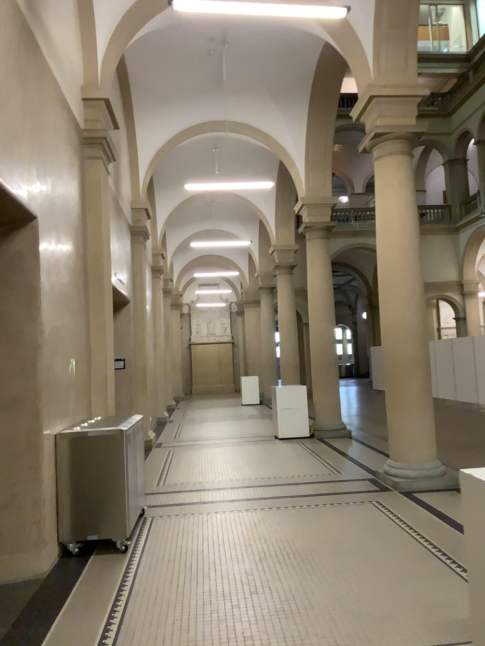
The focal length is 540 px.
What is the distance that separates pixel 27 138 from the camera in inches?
154

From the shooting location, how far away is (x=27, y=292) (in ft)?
13.5

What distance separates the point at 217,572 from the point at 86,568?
102 centimetres

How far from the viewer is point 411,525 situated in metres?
4.62

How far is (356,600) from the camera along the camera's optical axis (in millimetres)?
3305

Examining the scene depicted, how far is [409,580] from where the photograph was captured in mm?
3541

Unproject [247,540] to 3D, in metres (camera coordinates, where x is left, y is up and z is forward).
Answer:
(-0.03, -1.80, 4.42)

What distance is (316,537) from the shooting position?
174 inches

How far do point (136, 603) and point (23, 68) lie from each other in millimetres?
3763

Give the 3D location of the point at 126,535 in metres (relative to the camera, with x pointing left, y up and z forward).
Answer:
(0.99, -1.81, 4.54)

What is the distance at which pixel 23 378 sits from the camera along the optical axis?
4066mm

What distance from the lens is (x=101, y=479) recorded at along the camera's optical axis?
4.44 m

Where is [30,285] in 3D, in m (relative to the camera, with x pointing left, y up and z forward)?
(1.64, 0.28, 4.14)

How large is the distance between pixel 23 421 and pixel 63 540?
1.06m

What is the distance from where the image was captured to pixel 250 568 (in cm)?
387
